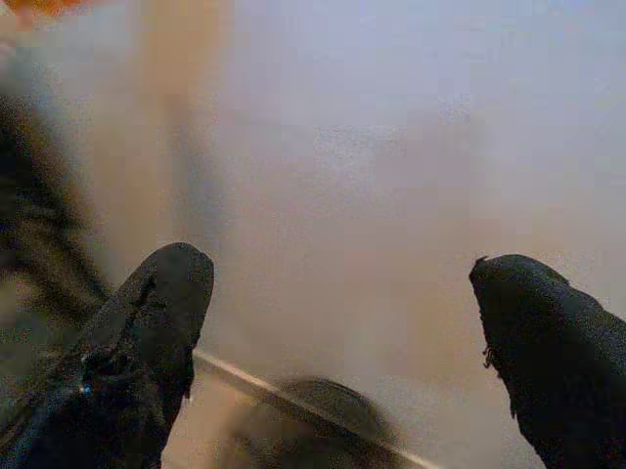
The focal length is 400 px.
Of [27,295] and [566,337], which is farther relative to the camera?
[27,295]

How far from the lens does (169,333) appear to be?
0.235 ft

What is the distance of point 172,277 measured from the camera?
8.2 centimetres

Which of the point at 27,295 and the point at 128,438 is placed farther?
the point at 27,295

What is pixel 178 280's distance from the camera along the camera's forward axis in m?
0.083

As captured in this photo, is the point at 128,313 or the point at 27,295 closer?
the point at 128,313

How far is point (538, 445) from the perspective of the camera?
0.244ft

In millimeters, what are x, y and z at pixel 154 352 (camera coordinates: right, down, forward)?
(-27, 21, 67)

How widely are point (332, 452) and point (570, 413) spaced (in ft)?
2.596

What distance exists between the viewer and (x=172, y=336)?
2.84 inches

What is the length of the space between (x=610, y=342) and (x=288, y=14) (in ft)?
0.699

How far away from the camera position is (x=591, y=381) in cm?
6.3

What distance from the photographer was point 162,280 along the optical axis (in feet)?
0.259

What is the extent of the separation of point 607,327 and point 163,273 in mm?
83

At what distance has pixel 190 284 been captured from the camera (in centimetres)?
8.6

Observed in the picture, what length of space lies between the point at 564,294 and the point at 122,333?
3.19 inches

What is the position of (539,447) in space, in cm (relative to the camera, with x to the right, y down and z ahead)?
(4.3, 4.1, 7.4)

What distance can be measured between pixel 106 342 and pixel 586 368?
0.255 feet

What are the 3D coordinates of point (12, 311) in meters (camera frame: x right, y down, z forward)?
(-0.627, 0.169, 0.822)

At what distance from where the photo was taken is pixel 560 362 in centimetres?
7.0

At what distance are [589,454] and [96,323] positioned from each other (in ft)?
0.271
